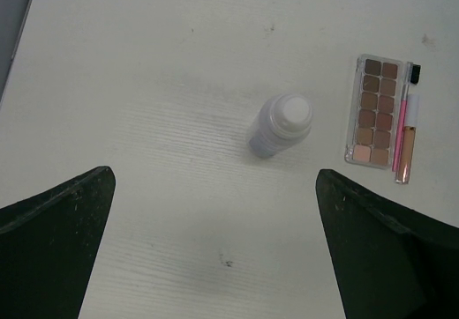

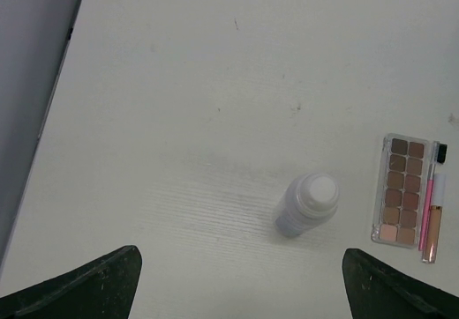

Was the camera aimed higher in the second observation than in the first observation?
yes
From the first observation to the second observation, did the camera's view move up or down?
up
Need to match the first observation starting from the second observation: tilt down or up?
down
